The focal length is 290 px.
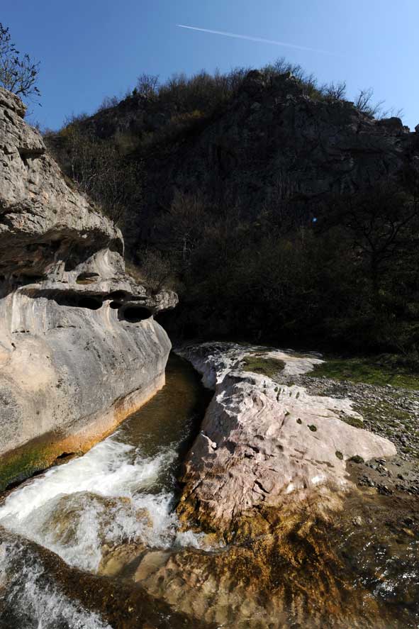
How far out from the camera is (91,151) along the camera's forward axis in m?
18.8

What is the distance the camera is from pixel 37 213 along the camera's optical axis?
6.02 m

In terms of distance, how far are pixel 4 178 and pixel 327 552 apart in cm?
796

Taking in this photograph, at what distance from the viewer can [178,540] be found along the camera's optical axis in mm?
4863

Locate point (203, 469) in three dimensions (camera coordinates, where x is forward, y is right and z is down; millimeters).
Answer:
(6480, -141, 3419)

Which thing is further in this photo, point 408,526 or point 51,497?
point 51,497

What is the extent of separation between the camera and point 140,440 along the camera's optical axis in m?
8.58

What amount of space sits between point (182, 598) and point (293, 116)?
47.4 m

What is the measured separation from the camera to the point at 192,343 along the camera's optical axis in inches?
961

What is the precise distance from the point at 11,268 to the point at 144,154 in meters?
49.3

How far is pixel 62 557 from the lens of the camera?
14.5 feet

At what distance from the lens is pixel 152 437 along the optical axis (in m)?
8.78

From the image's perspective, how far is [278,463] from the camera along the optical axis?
6148 mm

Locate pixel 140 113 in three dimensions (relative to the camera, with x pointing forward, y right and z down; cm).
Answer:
(5384, -1264, -3688)

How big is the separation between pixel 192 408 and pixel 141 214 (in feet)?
128

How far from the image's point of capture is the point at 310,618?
3447 millimetres

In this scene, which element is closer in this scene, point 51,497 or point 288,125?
point 51,497

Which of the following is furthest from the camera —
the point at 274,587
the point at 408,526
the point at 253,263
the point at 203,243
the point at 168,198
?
the point at 168,198

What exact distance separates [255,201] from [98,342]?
1354 inches

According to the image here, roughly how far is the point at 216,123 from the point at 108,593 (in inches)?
2078

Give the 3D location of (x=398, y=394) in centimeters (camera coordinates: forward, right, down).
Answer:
(994, 642, 272)

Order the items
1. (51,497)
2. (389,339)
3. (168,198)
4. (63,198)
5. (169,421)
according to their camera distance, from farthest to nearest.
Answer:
1. (168,198)
2. (389,339)
3. (169,421)
4. (63,198)
5. (51,497)

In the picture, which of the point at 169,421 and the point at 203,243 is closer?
the point at 169,421
